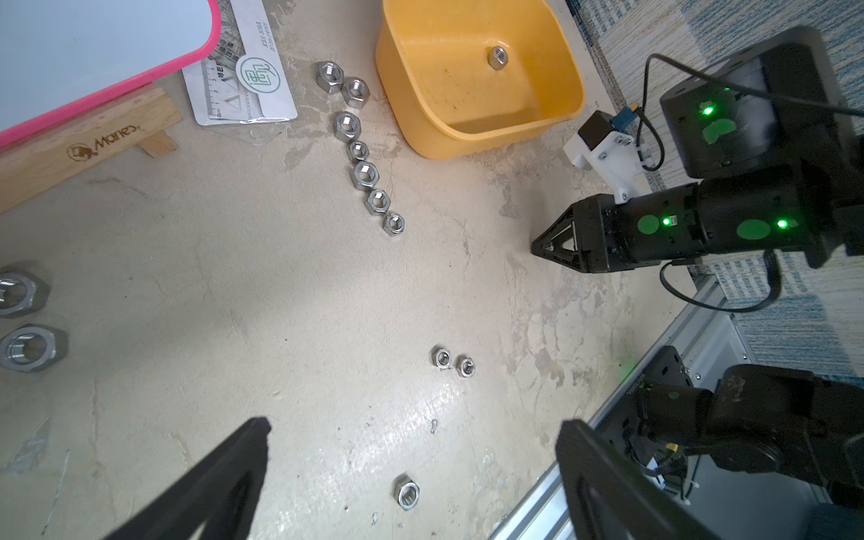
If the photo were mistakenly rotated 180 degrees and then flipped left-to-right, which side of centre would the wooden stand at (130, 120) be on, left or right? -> Left
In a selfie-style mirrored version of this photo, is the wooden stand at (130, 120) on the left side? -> No
